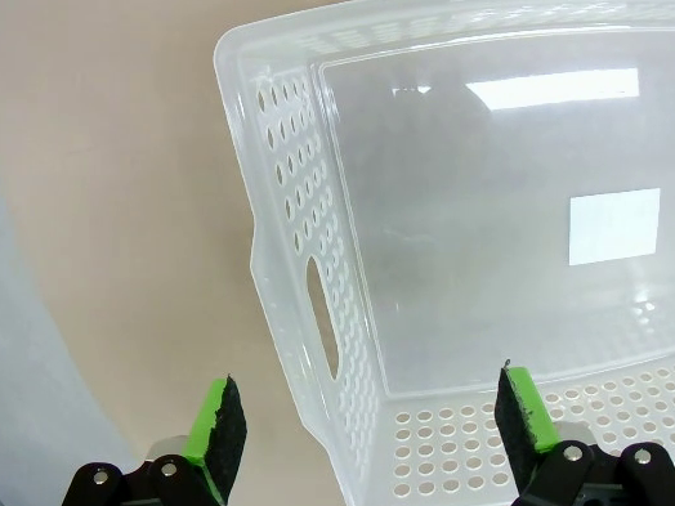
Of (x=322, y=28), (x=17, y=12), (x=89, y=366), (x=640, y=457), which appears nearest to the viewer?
(x=640, y=457)

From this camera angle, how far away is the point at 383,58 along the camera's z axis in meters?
0.18

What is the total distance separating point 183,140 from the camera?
209 millimetres

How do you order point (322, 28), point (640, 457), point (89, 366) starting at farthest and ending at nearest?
point (89, 366)
point (322, 28)
point (640, 457)

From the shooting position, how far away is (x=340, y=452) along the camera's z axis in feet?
0.59

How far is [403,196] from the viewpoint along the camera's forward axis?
0.21 metres

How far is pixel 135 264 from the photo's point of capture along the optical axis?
0.794ft

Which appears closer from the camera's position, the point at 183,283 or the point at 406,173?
the point at 406,173

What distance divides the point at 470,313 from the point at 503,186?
6.7 cm

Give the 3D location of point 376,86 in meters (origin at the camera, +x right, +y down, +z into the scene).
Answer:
(0.016, -0.070, 0.188)

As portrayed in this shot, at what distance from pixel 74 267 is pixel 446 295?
0.695ft

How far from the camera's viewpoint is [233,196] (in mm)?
218

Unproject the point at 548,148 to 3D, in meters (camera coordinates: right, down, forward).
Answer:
(0.092, -0.046, 0.188)

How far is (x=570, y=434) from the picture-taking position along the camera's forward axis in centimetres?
9.9

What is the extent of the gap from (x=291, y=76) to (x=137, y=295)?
0.16m

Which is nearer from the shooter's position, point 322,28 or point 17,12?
point 322,28

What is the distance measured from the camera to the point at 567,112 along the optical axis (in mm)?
180

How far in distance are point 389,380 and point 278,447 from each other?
0.10 metres

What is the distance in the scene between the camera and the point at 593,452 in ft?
0.29

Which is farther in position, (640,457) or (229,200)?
(229,200)

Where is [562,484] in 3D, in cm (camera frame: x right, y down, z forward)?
(4.5, 4.8, 8.0)

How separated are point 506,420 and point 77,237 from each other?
9.28 inches

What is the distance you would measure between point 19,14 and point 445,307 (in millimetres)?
275
